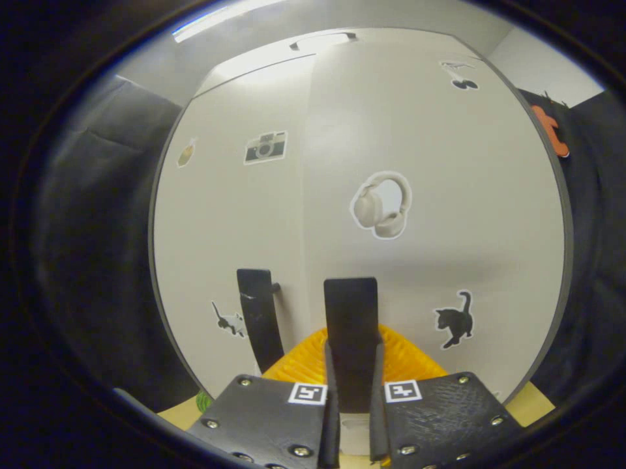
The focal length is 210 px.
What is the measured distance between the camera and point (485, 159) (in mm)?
125

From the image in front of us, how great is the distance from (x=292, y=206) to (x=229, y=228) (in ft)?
0.243

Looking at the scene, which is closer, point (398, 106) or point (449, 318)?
point (449, 318)

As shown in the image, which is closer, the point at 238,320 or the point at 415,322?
the point at 415,322

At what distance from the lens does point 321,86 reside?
0.600 ft

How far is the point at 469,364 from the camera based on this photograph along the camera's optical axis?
0.115 meters

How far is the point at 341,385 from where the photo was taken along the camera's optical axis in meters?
0.106

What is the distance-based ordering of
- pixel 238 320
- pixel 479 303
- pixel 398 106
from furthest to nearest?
pixel 238 320 → pixel 398 106 → pixel 479 303

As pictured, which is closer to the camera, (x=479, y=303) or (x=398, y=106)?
(x=479, y=303)

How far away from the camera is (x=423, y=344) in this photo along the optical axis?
0.134 metres

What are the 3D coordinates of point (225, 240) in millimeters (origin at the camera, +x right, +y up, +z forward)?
(-91, -6, 204)

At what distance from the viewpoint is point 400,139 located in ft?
0.509

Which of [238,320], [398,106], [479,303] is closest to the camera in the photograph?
[479,303]

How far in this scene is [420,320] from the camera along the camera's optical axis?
0.137 metres

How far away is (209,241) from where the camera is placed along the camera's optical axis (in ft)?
0.698

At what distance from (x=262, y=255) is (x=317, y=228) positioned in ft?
0.198

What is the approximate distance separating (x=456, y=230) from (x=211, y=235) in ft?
0.771

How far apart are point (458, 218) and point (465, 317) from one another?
94 mm

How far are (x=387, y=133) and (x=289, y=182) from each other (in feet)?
0.332

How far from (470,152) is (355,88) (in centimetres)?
14.5

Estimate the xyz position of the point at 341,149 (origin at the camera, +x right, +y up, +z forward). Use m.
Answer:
(0.022, 0.086, 0.170)

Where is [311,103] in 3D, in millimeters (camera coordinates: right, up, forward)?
(-10, 158, 184)

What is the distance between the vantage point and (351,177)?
0.166 m
